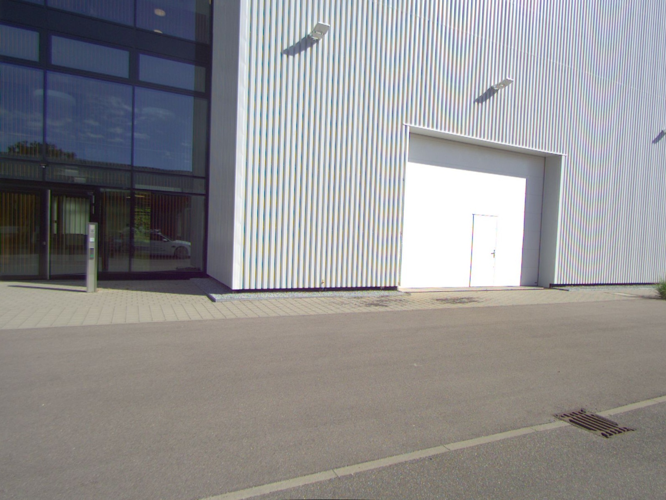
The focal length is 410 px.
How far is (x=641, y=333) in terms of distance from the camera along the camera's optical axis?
299 inches

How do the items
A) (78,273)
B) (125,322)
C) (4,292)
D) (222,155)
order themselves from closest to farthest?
1. (125,322)
2. (4,292)
3. (222,155)
4. (78,273)

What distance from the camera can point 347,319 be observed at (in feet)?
24.1

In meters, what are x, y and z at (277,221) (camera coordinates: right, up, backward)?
(-1.33, 0.66, -9.69)

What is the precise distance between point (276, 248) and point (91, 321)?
432 cm

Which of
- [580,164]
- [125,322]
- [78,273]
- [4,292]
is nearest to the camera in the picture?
[125,322]

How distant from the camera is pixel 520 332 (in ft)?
23.5

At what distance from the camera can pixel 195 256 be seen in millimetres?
14513

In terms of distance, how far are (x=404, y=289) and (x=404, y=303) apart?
1862 millimetres

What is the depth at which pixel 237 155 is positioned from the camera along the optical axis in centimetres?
920

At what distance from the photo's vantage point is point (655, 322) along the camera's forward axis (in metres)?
8.65

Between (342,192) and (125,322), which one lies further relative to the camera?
(342,192)

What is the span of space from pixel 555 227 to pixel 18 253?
1629 cm

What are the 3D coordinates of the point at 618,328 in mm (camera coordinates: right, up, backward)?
(5538, -1457, -7982)

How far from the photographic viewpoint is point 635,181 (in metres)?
16.1

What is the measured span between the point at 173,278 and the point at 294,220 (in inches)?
177

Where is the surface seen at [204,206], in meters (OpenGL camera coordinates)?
(-4.03, 1.30, -12.78)

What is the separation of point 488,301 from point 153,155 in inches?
397

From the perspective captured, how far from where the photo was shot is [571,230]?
47.7 feet

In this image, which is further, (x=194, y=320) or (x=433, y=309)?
(x=433, y=309)

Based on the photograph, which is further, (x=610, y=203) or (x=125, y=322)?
(x=610, y=203)

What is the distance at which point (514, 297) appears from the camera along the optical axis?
10.9 meters

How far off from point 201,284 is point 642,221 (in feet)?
55.4
